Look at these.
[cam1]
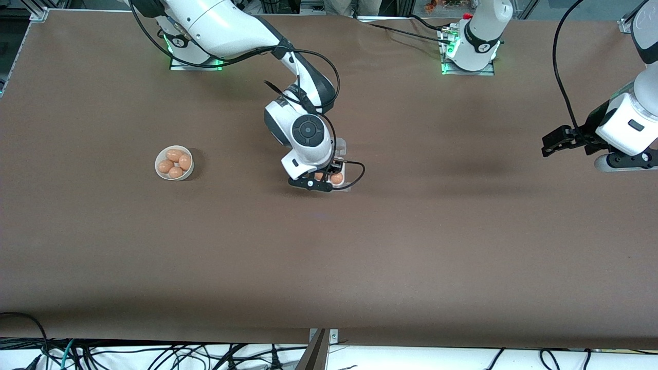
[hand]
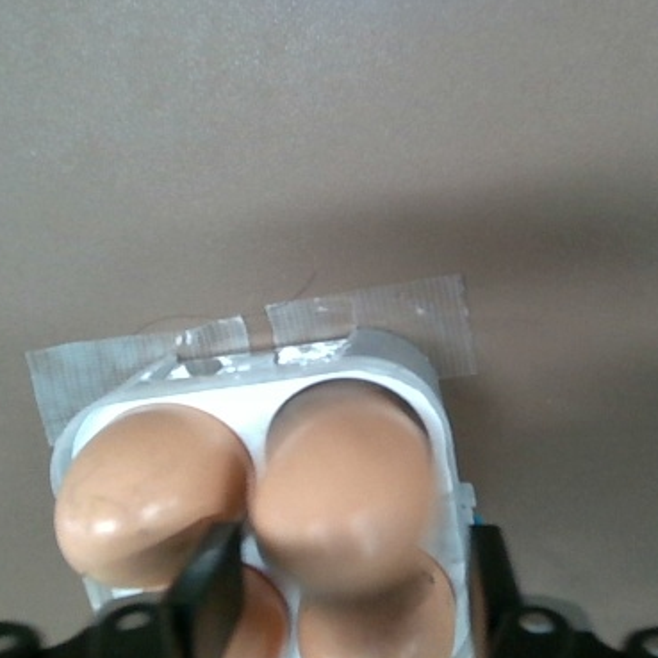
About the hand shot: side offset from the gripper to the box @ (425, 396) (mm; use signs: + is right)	16
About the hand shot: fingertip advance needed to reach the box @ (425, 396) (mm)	8
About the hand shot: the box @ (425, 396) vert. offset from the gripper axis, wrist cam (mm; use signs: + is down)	-38
